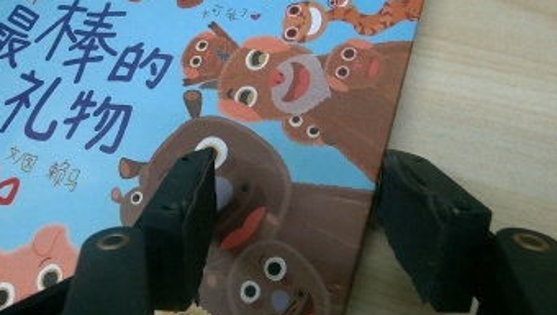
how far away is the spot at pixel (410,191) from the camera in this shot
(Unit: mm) 78 millimeters.
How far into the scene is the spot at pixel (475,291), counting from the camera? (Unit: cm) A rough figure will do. 7 centimeters.
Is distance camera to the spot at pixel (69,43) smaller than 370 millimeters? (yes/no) Yes.
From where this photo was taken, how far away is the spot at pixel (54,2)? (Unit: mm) 162 millimeters.
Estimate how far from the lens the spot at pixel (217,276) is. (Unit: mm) 93 millimeters.
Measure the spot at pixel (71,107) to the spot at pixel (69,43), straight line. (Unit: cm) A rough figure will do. 4 centimeters.
